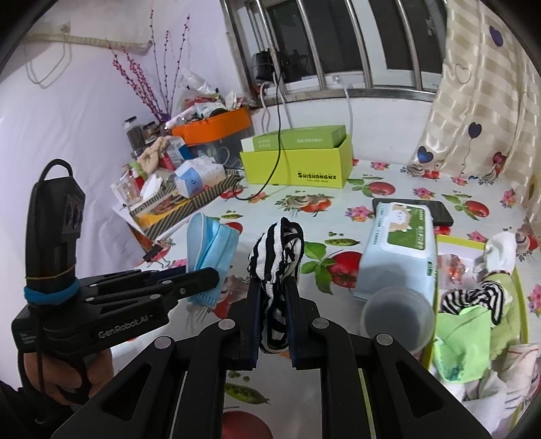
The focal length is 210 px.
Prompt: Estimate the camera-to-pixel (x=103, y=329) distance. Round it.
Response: ~3 inches

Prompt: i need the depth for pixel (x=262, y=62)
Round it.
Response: ~22 inches

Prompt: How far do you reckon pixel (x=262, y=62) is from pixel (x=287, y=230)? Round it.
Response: ~28 inches

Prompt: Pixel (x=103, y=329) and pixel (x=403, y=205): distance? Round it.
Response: ~13 inches

